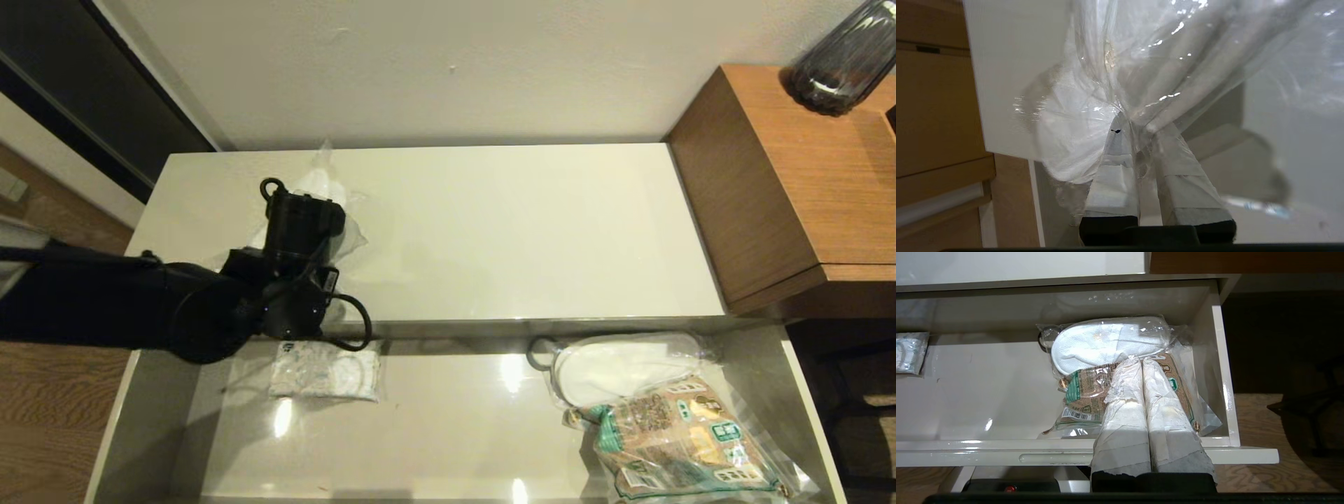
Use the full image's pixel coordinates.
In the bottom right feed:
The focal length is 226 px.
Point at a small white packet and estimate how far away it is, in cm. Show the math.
Position in the image: (908, 351)
Opposite edges: (912, 332), (912, 374)
Size in the image = 374 − 332 = 42 px
Physical size ≈ 10.5 cm
Distance from the camera = focal length × physical size ÷ size in the image = 226 × 10.5 ÷ 42 = 56.5 cm
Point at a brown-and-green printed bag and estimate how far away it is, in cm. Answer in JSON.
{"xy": [1085, 392], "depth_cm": 46.0}
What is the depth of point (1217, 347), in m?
0.386
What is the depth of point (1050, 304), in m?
0.447
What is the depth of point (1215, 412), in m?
0.396
